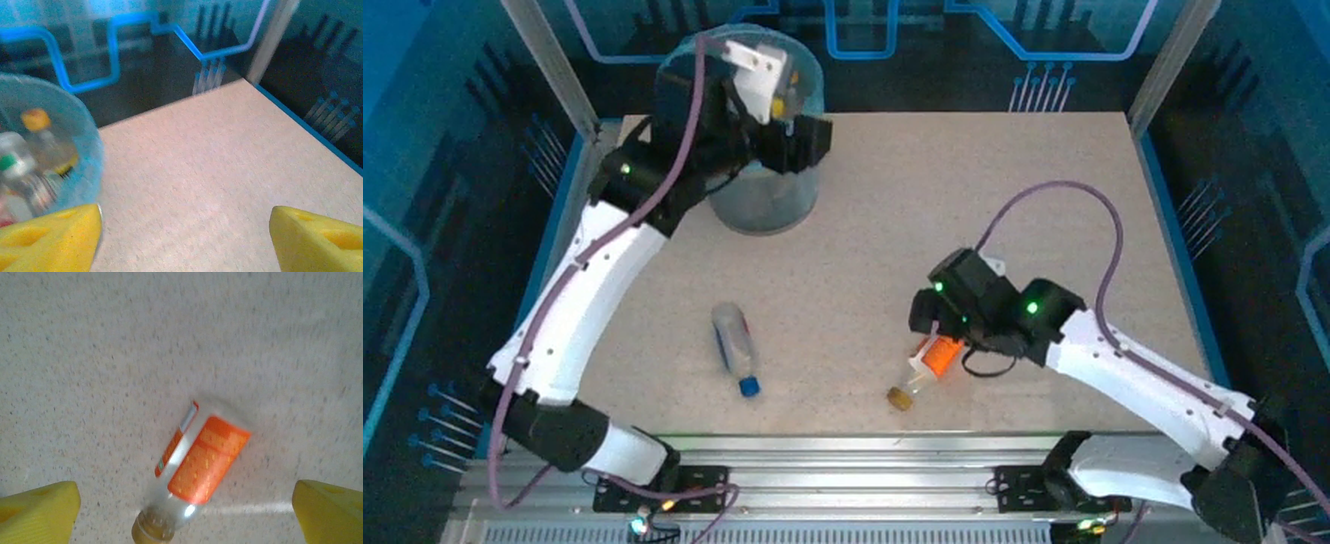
**Question:** How much distance separates the camera from the bottle located at column 204, row 464? A rough figure will do.
**Answer:** 17 cm.

**Question:** Could you estimate how far point column 155, row 449 is from the camera? A rough figure will do.
**Answer:** 25 cm.

**Question:** Quick one: depth of point column 78, row 295? A rough figure will do.
**Answer:** 27 cm.

**Question:** please estimate depth for point column 123, row 472
A rough figure will do.
**Answer:** 26 cm.

**Question:** What's the depth to point column 202, row 331? A rough figure will do.
**Answer:** 23 cm.

**Question:** Taking 40 cm as the threshold, is point column 338, row 321 beyond it from the camera? (yes/no)
**Answer:** No.

**Question:** Distance of point column 140, row 409 from the lens? A rough figure will do.
**Answer:** 25 cm.

**Question:** How far does point column 53, row 284 lie from the point of view of this shot? A rough figure will do.
**Answer:** 28 cm.

